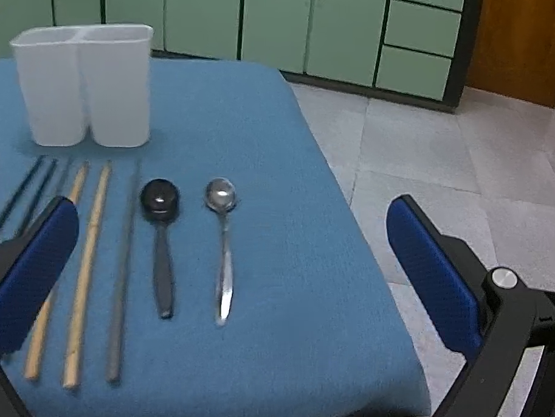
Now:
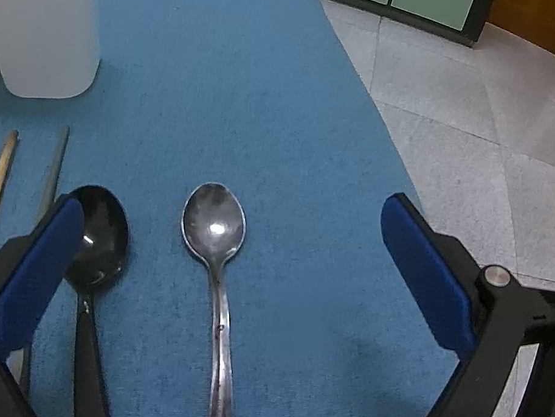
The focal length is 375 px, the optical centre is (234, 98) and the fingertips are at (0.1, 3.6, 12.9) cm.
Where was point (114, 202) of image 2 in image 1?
[173, 185]
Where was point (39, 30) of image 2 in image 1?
[121, 107]
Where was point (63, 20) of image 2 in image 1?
[135, 102]
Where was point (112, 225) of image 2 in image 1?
[172, 192]
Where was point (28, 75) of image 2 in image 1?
[110, 133]
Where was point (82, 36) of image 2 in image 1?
[142, 114]
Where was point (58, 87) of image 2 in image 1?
[128, 142]
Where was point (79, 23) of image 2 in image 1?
[143, 104]
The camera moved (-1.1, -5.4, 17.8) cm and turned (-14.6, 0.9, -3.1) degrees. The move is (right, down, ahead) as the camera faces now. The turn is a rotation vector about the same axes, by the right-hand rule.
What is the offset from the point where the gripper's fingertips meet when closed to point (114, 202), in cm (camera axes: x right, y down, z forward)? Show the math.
Same point in image 1: (173, 185)
Lens distortion: small
With the camera's turn undone = (173, 185) rotated by (14.6, -0.9, 3.1) degrees = (167, 85)
Disparity in y = 85 − 202 = -117 px
Pixels from centre = 85 − 98 = -13 px
Depth = (focal length × move down − pixels from centre × move ahead) ÷ disparity = (375 × (-5.4) − (-13) × 17.8) ÷ (-117) = (-2025 − (-231.4)) ÷ (-117) = -1793.6 ÷ (-117) = 15.3 cm
Right of the camera ≈ -5.2 cm
Down from the camera ≈ 4.6 cm
From the fingertips = (right, down, depth) − fingertips = (-5.2, 4.6, 15.3) − (0.1, 3.6, 12.9) = (-5.3, 1.0, 2.4) cm
Is that point where the fingertips would close? no
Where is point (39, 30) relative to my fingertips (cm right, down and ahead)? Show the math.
Same point in image 1: (121, 107)
Lens distortion: too large to triangulate
Depth ≈ 18.4 cm
Right of the camera ≈ -10.7 cm
Down from the camera ≈ -3.7 cm
From the fingertips = (right, down, depth) − fingertips = (-10.7, -3.7, 18.4) − (0.1, 3.6, 12.9) = (-10.8, -7.3, 5.5) cm
Is that point where the fingertips would close? no
